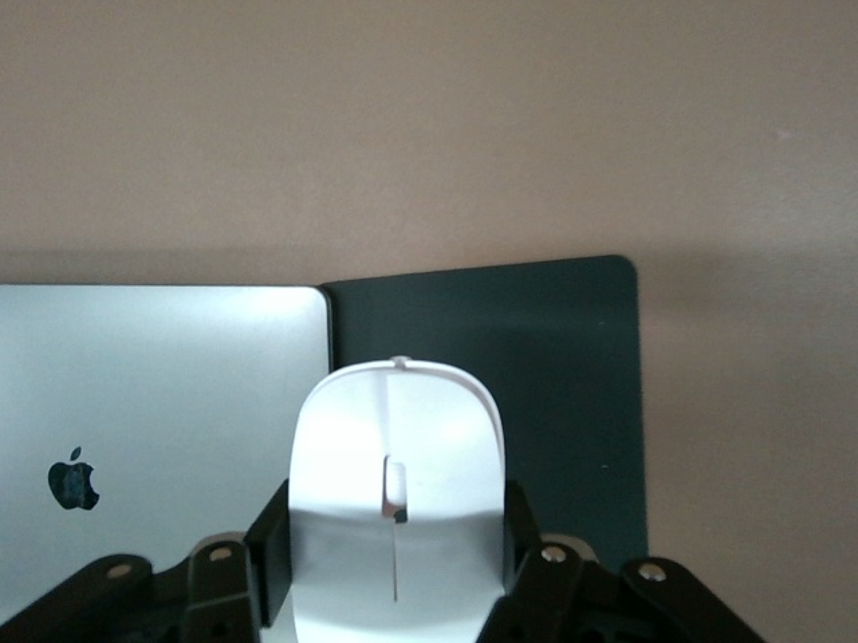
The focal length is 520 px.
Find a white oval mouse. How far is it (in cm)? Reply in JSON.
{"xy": [397, 474], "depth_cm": 12.6}
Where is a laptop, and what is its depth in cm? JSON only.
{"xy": [153, 398], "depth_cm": 27.4}
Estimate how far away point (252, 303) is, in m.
0.260
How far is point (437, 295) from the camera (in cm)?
26.2
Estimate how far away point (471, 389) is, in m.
0.127
